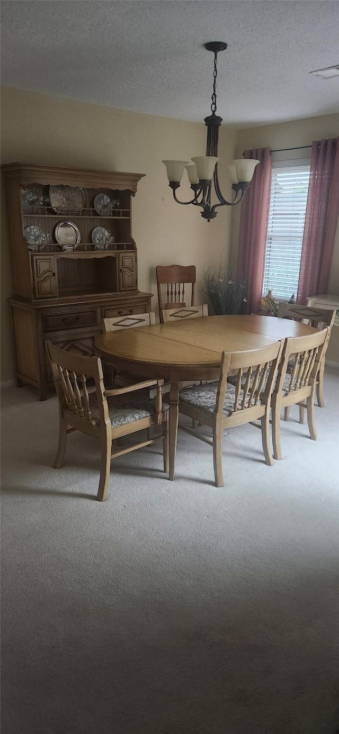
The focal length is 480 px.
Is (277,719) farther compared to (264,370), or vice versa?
(264,370)

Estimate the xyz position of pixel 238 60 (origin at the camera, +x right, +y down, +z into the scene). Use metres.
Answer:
(0.45, -2.02, 3.18)

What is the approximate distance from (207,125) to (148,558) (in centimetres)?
264

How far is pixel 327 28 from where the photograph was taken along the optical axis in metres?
2.66

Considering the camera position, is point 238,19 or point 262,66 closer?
point 238,19

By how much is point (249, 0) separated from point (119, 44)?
912 mm

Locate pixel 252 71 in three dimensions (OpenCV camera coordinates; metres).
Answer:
(0.59, -2.09, 3.42)

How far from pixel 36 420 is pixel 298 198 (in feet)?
12.0

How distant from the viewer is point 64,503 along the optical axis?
8.64 ft

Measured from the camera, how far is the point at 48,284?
408 centimetres

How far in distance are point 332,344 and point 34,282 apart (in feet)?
10.3

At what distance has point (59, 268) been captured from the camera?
14.9ft

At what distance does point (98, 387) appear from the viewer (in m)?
2.48

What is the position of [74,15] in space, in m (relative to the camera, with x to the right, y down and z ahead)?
(-0.49, -1.83, 2.51)

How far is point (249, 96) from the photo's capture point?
13.5 feet

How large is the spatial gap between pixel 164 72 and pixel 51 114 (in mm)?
1250

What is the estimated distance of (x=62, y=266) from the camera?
4578 mm

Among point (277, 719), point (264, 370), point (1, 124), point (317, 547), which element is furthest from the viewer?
point (1, 124)

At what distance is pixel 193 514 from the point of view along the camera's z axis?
8.38 feet

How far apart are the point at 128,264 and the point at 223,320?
1.34 metres

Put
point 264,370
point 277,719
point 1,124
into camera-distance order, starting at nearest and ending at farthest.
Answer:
point 277,719 < point 264,370 < point 1,124

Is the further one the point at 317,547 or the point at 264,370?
the point at 264,370

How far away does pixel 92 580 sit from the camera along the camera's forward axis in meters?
2.09
